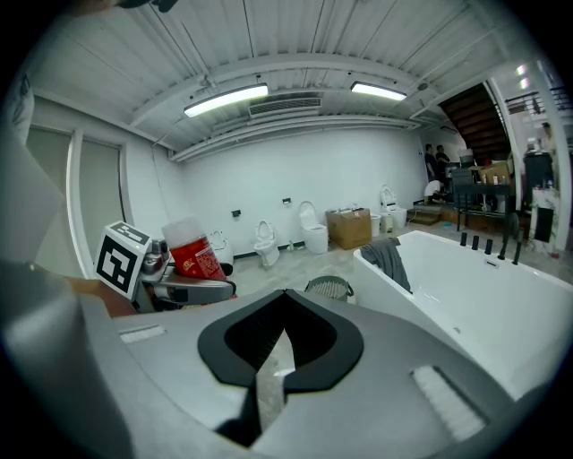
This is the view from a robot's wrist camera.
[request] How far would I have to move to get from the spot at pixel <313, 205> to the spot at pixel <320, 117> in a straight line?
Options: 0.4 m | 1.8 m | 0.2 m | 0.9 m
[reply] 1.8 m
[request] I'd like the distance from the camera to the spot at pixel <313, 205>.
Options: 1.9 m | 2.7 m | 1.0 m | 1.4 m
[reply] 2.7 m
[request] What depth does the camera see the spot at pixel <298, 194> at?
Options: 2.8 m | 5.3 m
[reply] 2.8 m
